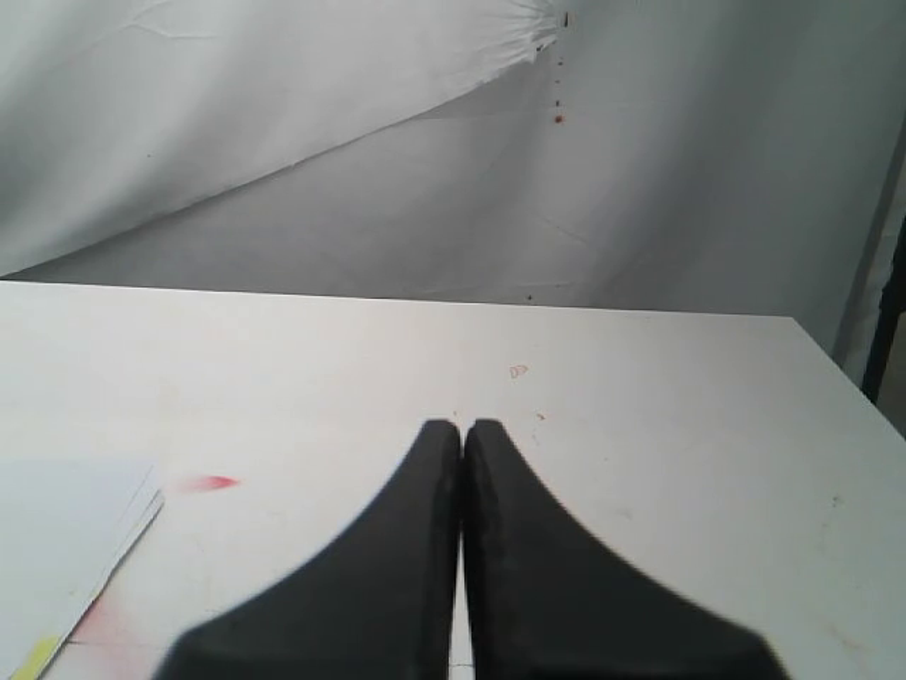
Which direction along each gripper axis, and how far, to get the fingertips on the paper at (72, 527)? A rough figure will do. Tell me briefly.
To get to the paper at (72, 527): 208 mm left, 173 mm down and 224 mm forward.
